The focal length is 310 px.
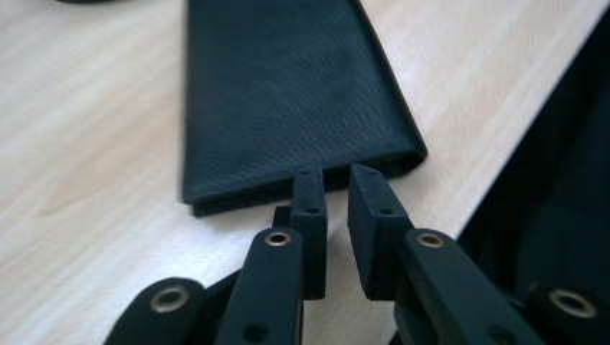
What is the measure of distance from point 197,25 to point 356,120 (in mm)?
114

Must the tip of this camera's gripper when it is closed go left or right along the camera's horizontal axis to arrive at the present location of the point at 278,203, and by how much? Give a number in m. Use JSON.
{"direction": "left", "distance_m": 0.019}

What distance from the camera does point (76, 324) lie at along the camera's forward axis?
0.364 feet

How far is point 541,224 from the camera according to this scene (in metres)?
0.115

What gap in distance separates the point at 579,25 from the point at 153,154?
217 millimetres

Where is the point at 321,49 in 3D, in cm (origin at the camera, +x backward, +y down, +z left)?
(-15.3, -6.1, -0.8)

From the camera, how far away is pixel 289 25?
166 millimetres

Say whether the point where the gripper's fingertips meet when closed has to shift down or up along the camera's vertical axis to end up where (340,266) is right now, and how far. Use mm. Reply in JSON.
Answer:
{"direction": "down", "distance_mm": 26}

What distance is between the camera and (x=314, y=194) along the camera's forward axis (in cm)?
8.3

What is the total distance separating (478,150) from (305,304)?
0.301ft

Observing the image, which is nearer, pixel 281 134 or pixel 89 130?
pixel 281 134

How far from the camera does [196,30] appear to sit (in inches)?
6.90

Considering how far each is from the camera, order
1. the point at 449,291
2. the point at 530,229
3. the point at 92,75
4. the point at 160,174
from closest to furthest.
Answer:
the point at 449,291 < the point at 530,229 < the point at 160,174 < the point at 92,75

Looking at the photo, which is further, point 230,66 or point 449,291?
point 230,66

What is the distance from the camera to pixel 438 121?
0.137m

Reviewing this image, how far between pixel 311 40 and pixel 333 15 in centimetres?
2.2

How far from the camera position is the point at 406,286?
0.232 feet

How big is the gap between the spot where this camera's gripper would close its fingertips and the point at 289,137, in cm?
3.1

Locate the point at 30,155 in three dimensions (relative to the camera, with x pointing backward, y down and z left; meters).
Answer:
(-0.151, -0.008, 0.134)

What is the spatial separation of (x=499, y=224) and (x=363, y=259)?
0.221 feet

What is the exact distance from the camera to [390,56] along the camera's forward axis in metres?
0.158

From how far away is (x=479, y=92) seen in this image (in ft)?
0.464

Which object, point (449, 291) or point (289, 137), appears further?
point (289, 137)

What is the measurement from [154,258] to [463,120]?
0.140 metres

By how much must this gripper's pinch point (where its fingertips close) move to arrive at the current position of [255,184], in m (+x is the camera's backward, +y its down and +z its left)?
(0.000, -0.003, 0.028)

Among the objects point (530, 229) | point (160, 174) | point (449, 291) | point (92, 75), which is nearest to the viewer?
point (449, 291)

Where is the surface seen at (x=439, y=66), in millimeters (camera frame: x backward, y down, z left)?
(-151, -52, -65)
